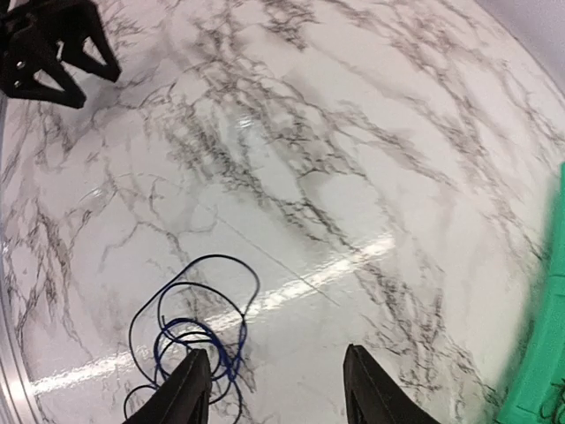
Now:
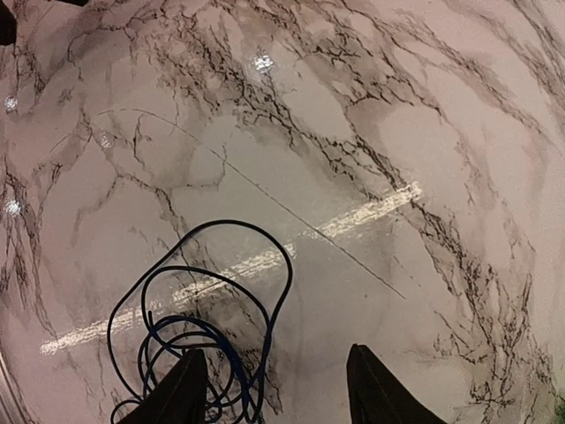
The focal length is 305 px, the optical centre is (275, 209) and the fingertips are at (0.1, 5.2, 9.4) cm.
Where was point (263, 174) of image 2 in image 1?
[242, 224]
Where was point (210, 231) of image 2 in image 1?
[205, 262]
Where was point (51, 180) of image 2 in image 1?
[82, 222]
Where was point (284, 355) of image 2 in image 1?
[256, 346]
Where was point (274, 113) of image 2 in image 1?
[249, 182]
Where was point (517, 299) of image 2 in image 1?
[430, 307]
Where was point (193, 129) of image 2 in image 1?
[194, 192]
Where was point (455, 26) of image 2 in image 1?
[385, 109]
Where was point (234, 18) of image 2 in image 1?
[222, 109]
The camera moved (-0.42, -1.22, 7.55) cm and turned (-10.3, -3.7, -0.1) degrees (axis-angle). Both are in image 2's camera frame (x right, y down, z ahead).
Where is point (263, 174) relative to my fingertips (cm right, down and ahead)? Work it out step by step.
Match in image 1: (242, 224)
Lens distortion: small
Without the rotation = (242, 224) rotated by (10.3, 3.7, 0.1) degrees = (262, 169)
Parallax in y = 169 - 174 = -5 px, too small to triangulate
Depth by eye: about 15.2 cm
Right of the camera = (x - centre x) * depth / focal length = (263 - 275) * 15.2 / 305 = -0.6 cm
Down from the camera = (y - centre y) * depth / focal length = (174 - 209) * 15.2 / 305 = -1.7 cm
From the fingertips = (right, down, depth) - fingertips = (-0.6, -1.7, 15.2) - (0.1, 5.2, 9.4) = (-0.7, -6.9, 5.8) cm
Would the fingertips close on that exact spot? no
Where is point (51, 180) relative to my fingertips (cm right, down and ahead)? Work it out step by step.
Match in image 1: (82, 222)
Lens distortion: too large to triangulate
Depth by eye: about 17.0 cm
Right of the camera: about -15.4 cm
Down from the camera: about -2.0 cm
From the fingertips = (right, down, depth) - fingertips = (-15.4, -2.0, 17.0) - (0.1, 5.2, 9.4) = (-15.5, -7.2, 7.6) cm
Would the fingertips close on that exact spot? no
